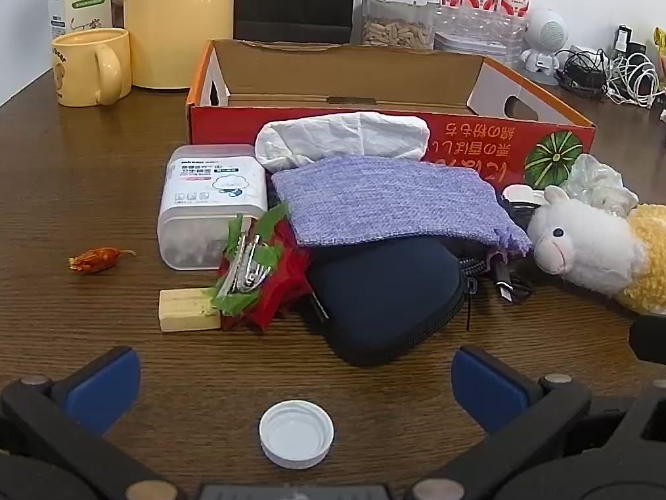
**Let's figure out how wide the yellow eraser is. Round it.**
3 centimetres

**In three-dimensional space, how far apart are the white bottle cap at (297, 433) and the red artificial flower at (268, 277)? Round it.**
8 centimetres

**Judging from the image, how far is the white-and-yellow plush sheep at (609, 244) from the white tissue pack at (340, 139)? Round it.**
18 centimetres

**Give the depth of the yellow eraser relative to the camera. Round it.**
24 centimetres

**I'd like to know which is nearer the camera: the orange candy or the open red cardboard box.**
the orange candy

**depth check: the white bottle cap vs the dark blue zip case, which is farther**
the dark blue zip case

